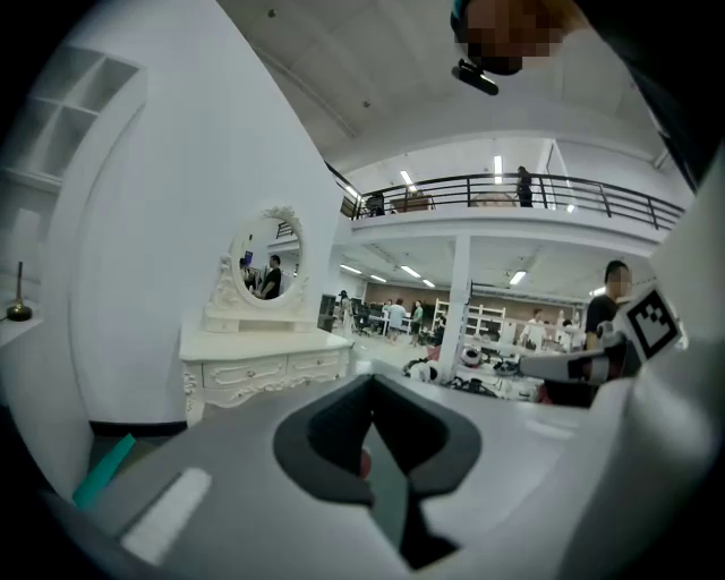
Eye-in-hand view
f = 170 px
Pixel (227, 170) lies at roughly 707mm from the camera.
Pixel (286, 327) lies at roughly 1117mm from the camera.
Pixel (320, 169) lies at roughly 1263mm from the camera.
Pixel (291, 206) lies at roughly 1098mm from the camera.
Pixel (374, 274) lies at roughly 5901mm from the camera.
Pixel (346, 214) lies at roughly 3795mm from the camera.
